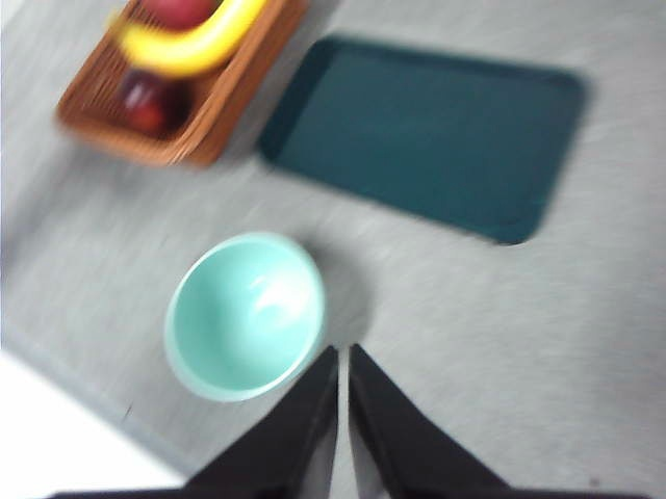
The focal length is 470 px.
how far r the fingers from the teal bowl at x=246, y=309
Report lengths in cm.

28.1 cm.

